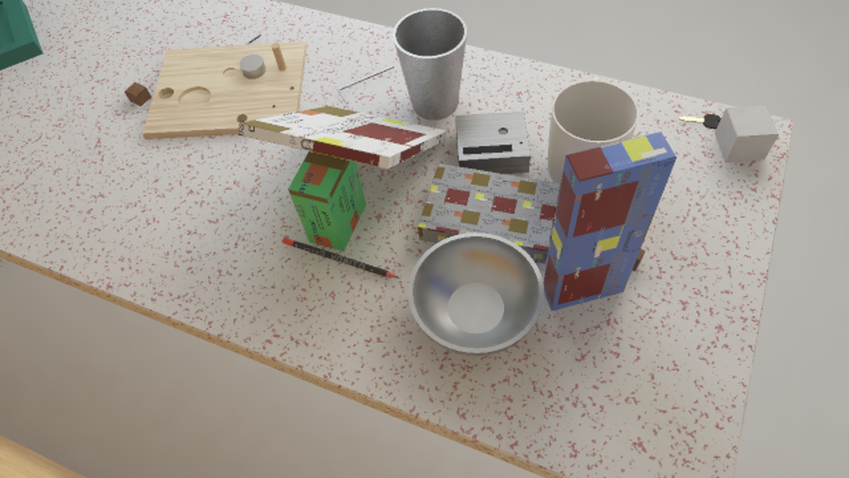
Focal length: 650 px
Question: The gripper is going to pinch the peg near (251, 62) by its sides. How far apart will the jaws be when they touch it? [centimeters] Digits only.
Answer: 3.2

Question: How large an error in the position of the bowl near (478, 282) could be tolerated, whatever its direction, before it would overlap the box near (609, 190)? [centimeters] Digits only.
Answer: 0.7

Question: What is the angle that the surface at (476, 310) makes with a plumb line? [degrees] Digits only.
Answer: 90

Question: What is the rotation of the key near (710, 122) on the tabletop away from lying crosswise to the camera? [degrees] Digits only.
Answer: 12

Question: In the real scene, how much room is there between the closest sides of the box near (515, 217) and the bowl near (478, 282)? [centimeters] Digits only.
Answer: 0.5

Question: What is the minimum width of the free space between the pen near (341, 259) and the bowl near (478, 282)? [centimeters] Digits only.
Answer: 3.3

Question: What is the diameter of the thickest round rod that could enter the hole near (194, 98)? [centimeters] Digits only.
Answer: 4.4

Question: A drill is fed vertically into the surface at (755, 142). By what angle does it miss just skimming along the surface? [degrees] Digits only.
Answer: 1

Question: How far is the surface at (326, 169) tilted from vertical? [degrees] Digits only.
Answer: 90

